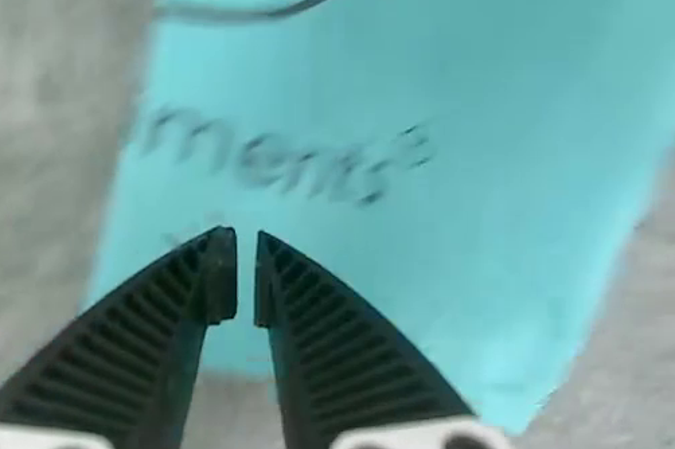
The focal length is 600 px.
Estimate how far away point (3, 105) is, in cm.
17.3
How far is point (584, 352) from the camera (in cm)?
21.2
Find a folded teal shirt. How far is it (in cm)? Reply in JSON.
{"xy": [444, 93], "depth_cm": 16.1}
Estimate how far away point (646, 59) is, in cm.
16.1
